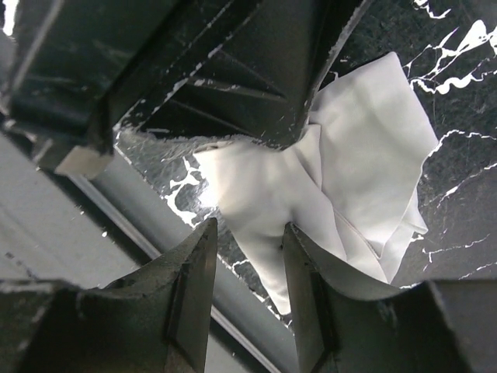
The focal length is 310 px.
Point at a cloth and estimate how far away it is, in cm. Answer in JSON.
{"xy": [344, 183], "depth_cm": 14.4}
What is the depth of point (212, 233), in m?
0.137
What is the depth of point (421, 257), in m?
0.158
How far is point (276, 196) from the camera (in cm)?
14.1
